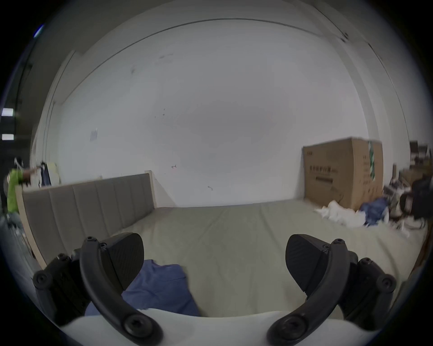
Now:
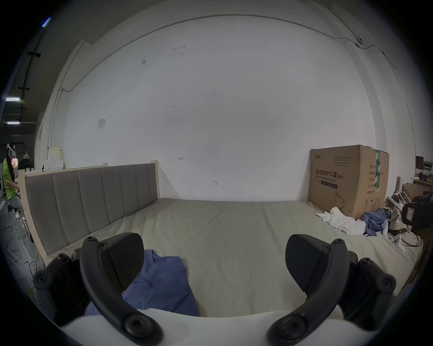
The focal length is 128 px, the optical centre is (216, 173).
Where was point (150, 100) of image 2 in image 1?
[141, 110]
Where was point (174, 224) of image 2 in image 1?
[172, 232]
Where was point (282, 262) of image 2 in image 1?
[282, 263]
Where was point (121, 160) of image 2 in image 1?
[116, 172]
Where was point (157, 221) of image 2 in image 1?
[155, 230]
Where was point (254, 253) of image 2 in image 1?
[253, 255]
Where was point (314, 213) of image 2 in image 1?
[312, 209]
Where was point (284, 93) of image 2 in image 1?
[272, 93]
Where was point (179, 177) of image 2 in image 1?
[174, 185]
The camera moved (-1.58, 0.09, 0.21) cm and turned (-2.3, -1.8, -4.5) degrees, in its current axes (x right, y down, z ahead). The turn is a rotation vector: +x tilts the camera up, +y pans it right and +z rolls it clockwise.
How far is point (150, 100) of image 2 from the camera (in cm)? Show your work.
Same point in image 1: (141, 110)
Lens distortion: too large to triangulate
Depth by eye ~ 117.1 cm
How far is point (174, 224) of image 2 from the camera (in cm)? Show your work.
Same point in image 1: (172, 232)
Lens distortion: too large to triangulate
Depth by eye ~ 68.9 cm
